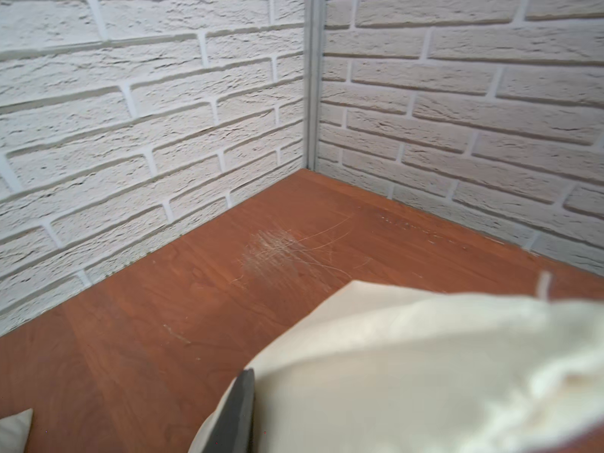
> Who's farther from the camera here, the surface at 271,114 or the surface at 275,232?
The surface at 271,114.
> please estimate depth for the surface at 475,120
About 47.8 cm.
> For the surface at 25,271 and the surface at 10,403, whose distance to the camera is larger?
The surface at 25,271.
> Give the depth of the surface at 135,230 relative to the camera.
About 44.2 cm.
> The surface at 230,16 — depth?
About 45.0 cm.
